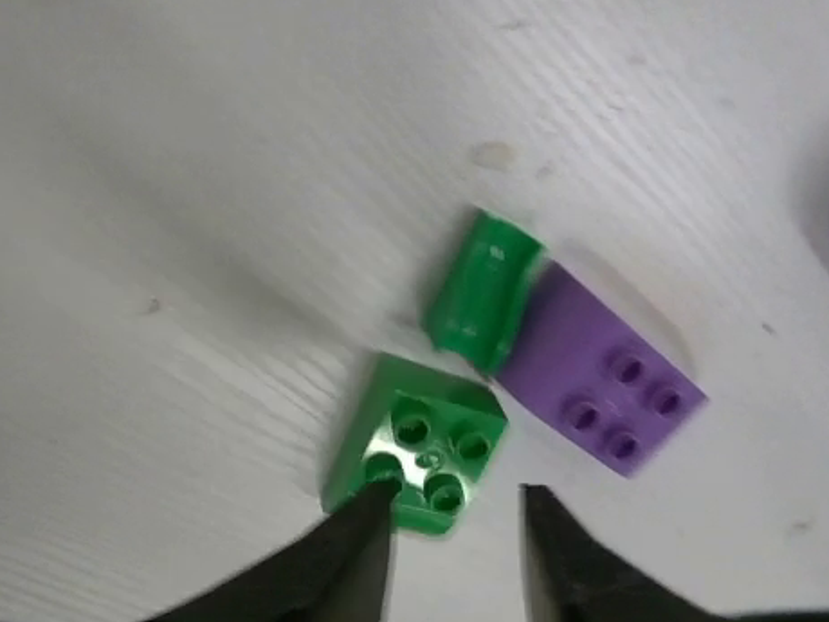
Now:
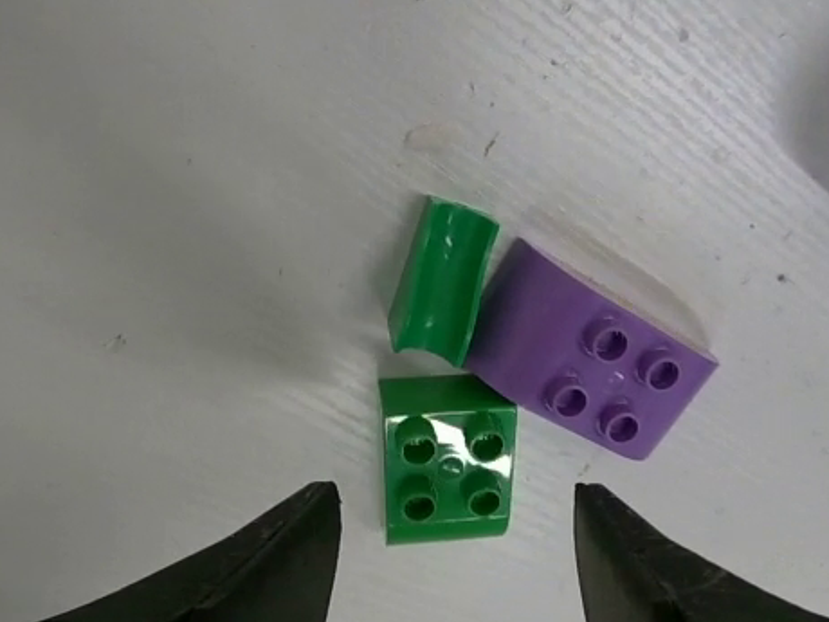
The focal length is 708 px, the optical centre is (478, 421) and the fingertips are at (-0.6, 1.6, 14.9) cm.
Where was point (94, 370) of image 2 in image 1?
[123, 330]
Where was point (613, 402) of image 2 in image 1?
[619, 423]
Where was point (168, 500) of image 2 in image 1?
[167, 465]
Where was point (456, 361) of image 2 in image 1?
[485, 369]
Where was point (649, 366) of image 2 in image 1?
[656, 394]
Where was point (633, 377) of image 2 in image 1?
[641, 403]
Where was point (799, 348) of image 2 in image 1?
[771, 393]
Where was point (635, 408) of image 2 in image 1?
[637, 430]
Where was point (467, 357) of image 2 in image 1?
[499, 368]
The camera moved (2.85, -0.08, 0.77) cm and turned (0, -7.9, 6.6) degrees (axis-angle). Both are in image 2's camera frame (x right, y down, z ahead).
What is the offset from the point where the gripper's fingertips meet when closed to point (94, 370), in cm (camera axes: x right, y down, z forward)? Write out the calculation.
Match in image 1: (123, 330)
Lens distortion: small
Without the rotation = (123, 330) rotated by (0, 7.9, -6.6) degrees = (230, 369)
Shift in x = 230 - 94 = 136 px
Pixels from centre = 230 - 478 = -248 px
Depth = (focal length * move right - pixels from centre * move ahead) / shift = (708 * 2.85 - (-248) * 0.77) / 136 = (2017.8 - (-190.96)) / 136 = 2208.76 / 136 = 16.2 cm
Right of the camera = (x - centre x) * depth / focal length = (94 - 478) * 16.2 / 708 = -8.8 cm
Down from the camera = (y - centre y) * depth / focal length = (370 - 421) * 16.2 / 708 = -1.2 cm
Offset = (right, down, depth) - fingertips = (-8.8, -1.2, 16.2) - (-0.6, 1.6, 14.9) = (-8.2, -2.8, 1.3) cm
Is that point where the fingertips would close? no
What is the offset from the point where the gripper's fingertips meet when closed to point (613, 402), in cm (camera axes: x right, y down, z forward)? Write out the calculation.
Match in image 1: (619, 423)
Lens distortion: small
Without the rotation = (619, 423) rotated by (0, 7.9, -6.6) degrees = (723, 400)
Shift in x = 723 - 613 = 110 px
Pixels from centre = 723 - 478 = 245 px
Depth = (focal length * move right - pixels from centre * move ahead) / shift = (708 * 2.85 - 245 * 0.77) / 110 = (2017.8 - 188.65) / 110 = 1829.15 / 110 = 16.6 cm
Right of the camera = (x - centre x) * depth / focal length = (613 - 478) * 16.6 / 708 = 3.2 cm
Down from the camera = (y - centre y) * depth / focal length = (402 - 421) * 16.6 / 708 = -0.4 cm
Offset = (right, down, depth) - fingertips = (3.2, -0.4, 16.6) - (-0.6, 1.6, 14.9) = (3.8, -2.0, 1.7) cm
Is that point where the fingertips would close? no
